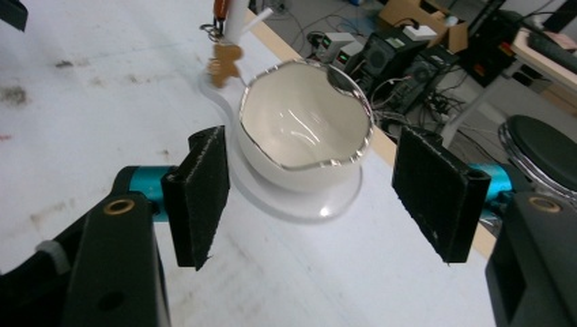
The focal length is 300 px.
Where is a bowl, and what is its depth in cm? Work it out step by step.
Position in the image: (305, 116)
Edges: (291, 188), (318, 63)
Apparent size = √((318 − 291)² + (188 − 63)²) = 128 px
Physical size ≈ 13.2 cm
Depth = focal length × physical size ÷ apparent size = 300 × 13.2 ÷ 128 = 30.9 cm
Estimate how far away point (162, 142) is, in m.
0.316
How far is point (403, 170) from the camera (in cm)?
10.2
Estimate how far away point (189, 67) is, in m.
0.405
